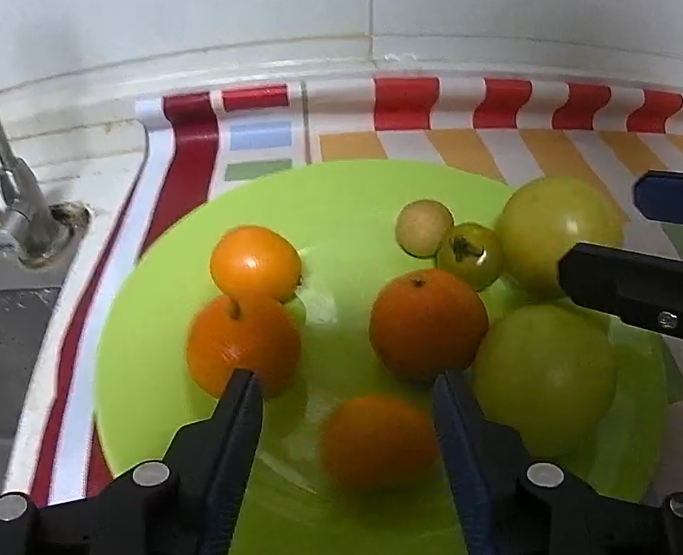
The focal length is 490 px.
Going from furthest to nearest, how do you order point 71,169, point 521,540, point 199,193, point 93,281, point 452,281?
point 71,169, point 199,193, point 93,281, point 452,281, point 521,540

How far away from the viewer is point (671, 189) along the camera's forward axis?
0.143 m

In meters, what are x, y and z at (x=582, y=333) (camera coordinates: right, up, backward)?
(0.073, -0.018, -0.136)

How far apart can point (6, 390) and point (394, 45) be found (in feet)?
1.014

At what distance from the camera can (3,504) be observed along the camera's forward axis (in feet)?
0.211

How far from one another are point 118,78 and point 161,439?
9.94 inches

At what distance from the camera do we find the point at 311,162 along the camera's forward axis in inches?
11.67

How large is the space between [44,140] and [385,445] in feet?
1.044

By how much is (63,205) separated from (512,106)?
0.308 m

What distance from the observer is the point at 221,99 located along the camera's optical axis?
287mm

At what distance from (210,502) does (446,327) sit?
10.2 centimetres

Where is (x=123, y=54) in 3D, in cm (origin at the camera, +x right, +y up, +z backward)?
(-14.6, 14.8, -28.1)

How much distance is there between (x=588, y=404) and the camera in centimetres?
13.0

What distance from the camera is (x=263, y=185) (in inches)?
9.67

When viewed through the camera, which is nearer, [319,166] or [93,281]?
[93,281]

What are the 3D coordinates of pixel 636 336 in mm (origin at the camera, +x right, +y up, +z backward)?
(119, -25, -173)

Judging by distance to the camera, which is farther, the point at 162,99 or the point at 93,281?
the point at 162,99

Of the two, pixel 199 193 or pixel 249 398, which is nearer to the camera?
pixel 249 398

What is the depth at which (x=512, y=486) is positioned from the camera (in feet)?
0.250

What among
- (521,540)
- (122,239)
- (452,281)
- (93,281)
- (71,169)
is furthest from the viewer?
(71,169)

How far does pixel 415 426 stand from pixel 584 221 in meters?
0.096

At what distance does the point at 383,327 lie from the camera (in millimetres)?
164

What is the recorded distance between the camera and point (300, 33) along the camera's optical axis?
0.288m
